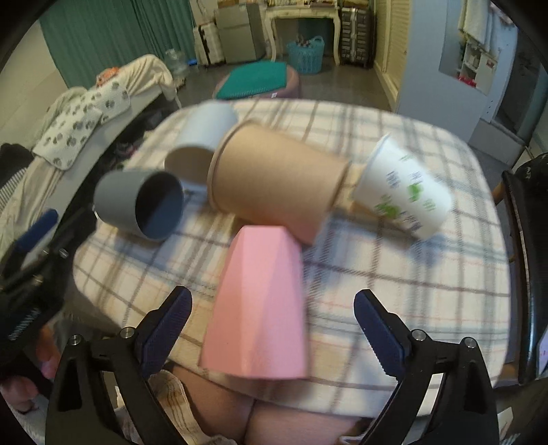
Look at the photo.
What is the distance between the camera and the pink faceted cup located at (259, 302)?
Approximately 0.108 meters
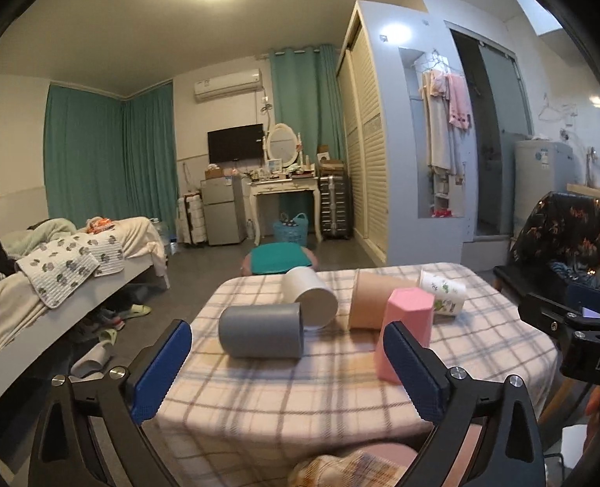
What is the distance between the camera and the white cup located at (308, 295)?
Approximately 0.325 meters
